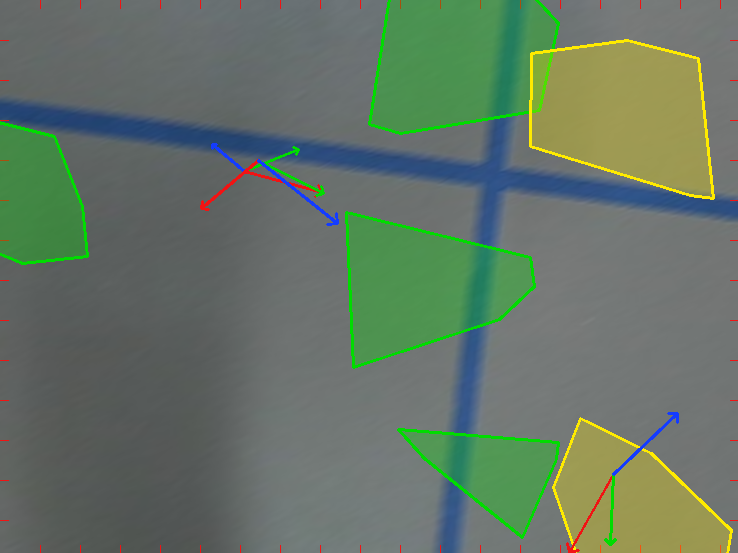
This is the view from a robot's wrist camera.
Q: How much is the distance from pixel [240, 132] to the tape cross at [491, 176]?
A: About 11.7 cm
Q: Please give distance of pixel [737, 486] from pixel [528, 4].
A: About 25.1 cm
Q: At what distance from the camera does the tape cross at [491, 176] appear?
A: About 39.3 cm
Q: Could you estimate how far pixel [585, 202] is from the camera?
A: About 39.5 cm
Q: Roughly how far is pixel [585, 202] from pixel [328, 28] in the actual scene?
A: About 14.4 cm
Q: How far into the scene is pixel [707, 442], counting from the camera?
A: About 39.7 cm
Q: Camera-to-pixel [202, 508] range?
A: About 38.8 cm
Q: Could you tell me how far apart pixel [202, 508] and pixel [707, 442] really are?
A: About 24.0 cm
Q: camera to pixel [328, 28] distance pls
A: About 39.1 cm
